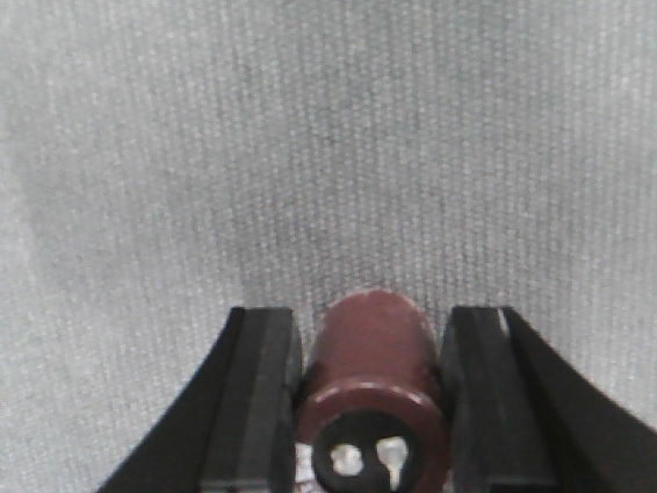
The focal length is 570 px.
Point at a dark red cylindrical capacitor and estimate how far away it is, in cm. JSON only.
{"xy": [369, 400], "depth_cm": 9.1}
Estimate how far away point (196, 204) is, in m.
0.130
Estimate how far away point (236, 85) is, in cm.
12.3
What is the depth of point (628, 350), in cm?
13.3
